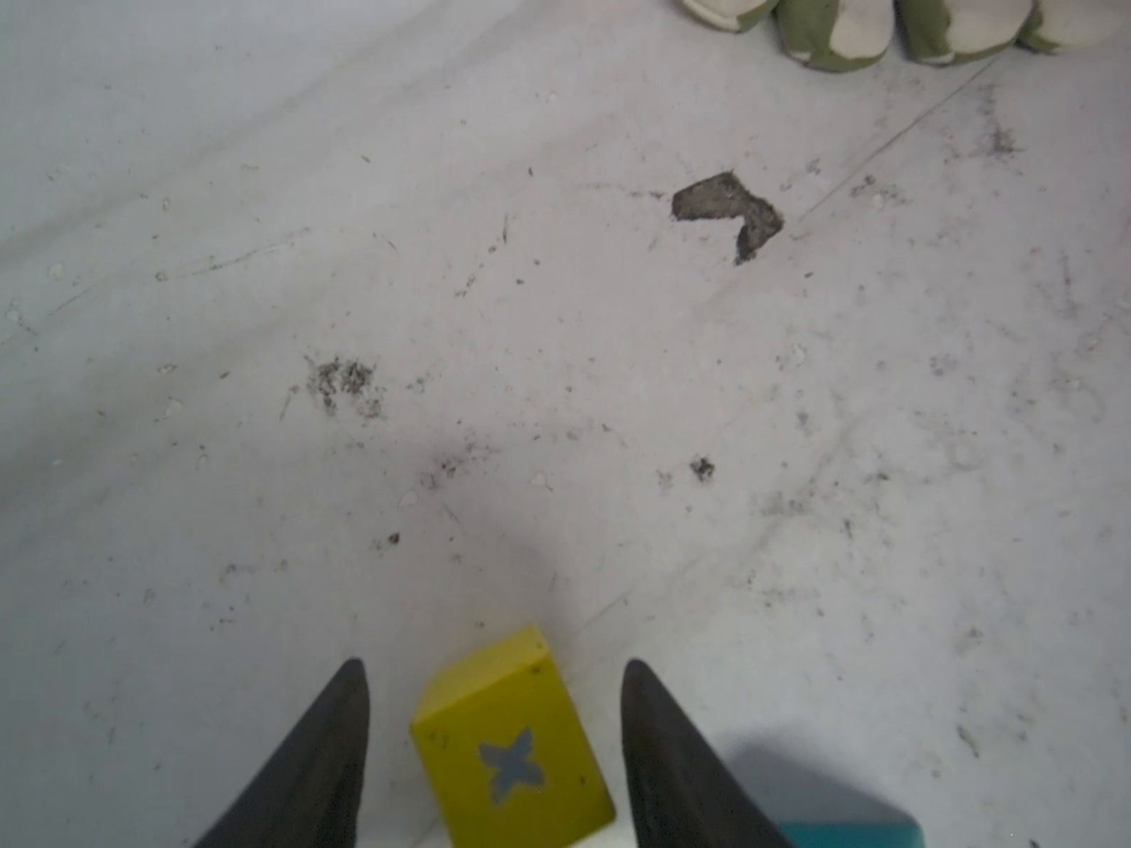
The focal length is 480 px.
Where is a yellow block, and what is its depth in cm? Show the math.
Position in the image: (513, 772)
Edges: (431, 783), (579, 723)
Size in the image = √((579 - 431)² + (783 - 723)²) = 160 px
True size ≈ 2.9 cm
Depth = focal length × true size / size in the image = 480 × 2.9 / 160 = 8.7 cm
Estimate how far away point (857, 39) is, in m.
0.142
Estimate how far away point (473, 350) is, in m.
0.133
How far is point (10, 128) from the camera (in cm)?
14.9
